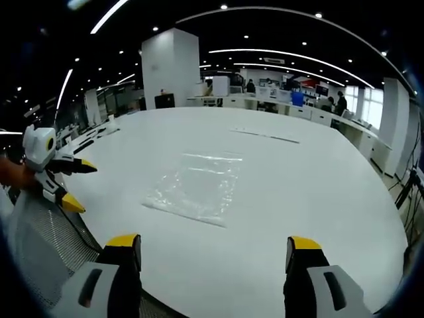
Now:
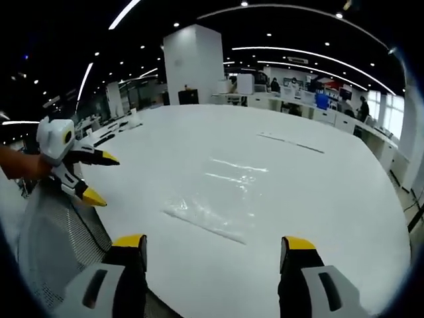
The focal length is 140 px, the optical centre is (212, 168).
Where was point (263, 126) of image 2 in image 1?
[239, 124]
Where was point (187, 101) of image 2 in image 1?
[163, 105]
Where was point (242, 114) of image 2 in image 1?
[217, 114]
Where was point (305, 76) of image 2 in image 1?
[281, 76]
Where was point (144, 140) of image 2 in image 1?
[122, 143]
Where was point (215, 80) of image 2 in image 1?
[191, 83]
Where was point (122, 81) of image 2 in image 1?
[100, 88]
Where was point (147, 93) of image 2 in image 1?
[124, 99]
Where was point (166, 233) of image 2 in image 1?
[148, 230]
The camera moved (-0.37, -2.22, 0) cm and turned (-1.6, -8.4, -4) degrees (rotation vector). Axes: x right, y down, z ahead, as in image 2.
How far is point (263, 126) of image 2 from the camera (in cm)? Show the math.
In image 1: (239, 124)
Lens distortion: small
Without the rotation = (239, 124) rotated by (1.6, 8.4, 4) degrees = (265, 121)
Parallax in y = 121 - 126 = -5 px, too small to triangulate
Estimated depth ≈ 62.7 cm
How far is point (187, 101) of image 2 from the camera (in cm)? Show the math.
In image 1: (163, 105)
Lens distortion: too large to triangulate
Estimated depth ≈ 232.6 cm
